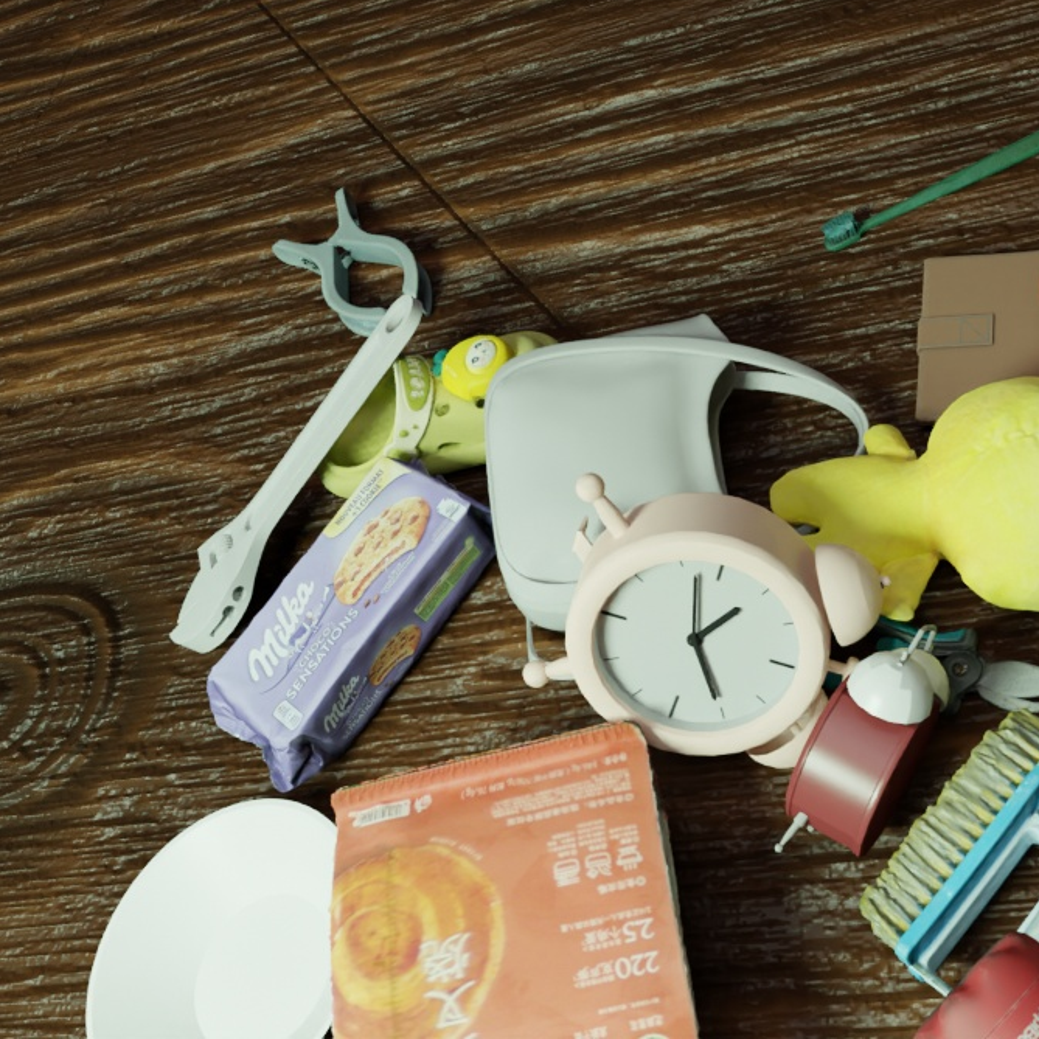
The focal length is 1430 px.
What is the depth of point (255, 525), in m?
0.91
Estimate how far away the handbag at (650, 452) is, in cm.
83.1
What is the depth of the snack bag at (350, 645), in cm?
86.9
